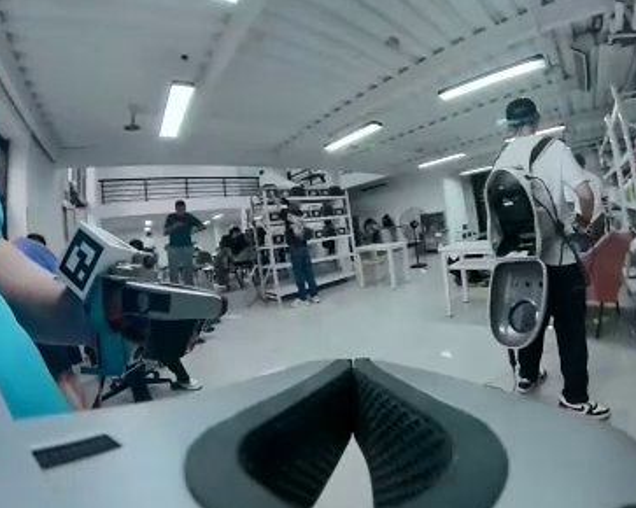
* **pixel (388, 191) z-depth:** 4.93 m
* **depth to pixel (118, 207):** 4.54 m
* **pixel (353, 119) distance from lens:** 3.50 m
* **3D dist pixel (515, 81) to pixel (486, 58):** 0.87 m
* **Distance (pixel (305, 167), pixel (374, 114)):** 1.69 m
